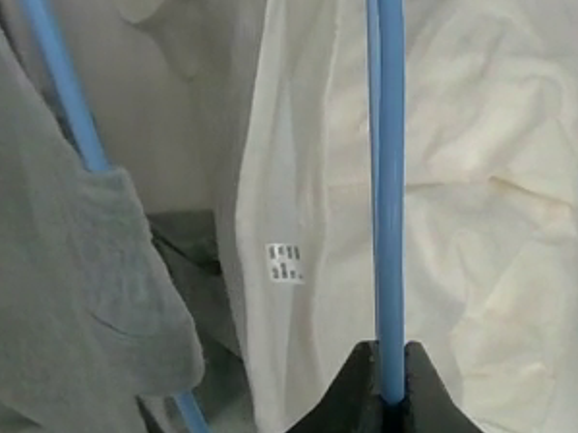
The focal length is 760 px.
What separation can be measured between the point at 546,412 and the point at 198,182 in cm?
28.7

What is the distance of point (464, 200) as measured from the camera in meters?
0.493

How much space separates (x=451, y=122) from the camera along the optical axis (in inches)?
20.16

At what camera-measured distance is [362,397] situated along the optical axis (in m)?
0.110

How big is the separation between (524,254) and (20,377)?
1.039 ft

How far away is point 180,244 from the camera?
1.680 ft

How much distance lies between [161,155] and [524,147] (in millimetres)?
248

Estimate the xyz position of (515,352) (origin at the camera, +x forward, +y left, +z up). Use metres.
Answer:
(0.504, -0.156, -0.094)

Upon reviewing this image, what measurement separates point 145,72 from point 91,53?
0.039 m

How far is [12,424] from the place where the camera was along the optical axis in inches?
18.52

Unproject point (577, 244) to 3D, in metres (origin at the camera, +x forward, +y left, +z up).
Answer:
(0.524, -0.207, -0.020)

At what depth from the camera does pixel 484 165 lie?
50.3cm

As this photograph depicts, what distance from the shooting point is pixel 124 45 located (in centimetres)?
55.6

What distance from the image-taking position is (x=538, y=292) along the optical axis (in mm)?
499

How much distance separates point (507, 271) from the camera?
488 mm

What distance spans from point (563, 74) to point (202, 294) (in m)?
0.291

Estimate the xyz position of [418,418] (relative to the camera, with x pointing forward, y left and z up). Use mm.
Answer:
(99, -17, -27)
